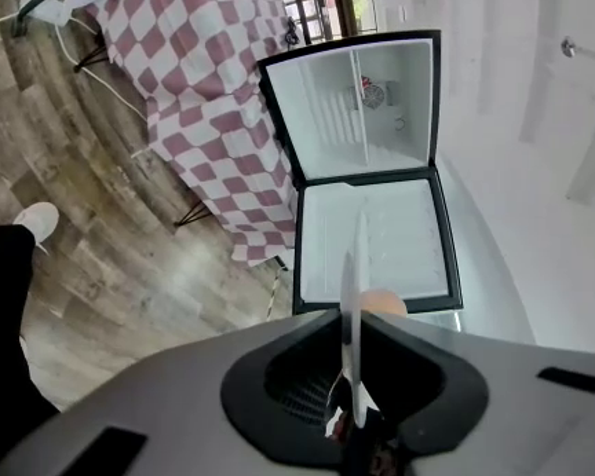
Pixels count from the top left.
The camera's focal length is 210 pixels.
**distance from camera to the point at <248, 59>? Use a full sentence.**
The z-distance from the camera to the point at <248, 59> is 0.431 m.

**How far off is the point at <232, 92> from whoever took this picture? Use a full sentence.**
From the look of it, the point at <232, 92> is 0.418 m from the camera.

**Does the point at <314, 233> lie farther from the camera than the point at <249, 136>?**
Yes

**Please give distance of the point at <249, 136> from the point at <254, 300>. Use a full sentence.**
Between the point at <249, 136> and the point at <254, 300>, the distance is 1.457 m.

